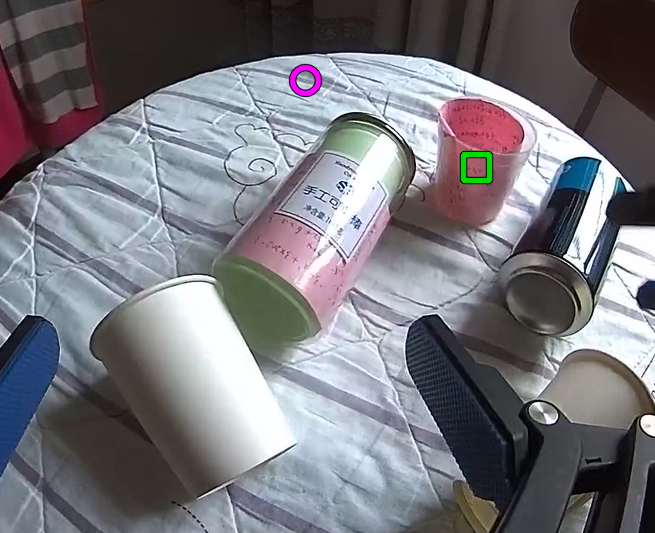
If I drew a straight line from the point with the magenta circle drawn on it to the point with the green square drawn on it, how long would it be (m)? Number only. 0.204
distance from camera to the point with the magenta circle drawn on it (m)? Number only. 0.389
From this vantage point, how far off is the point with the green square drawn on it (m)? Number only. 0.262
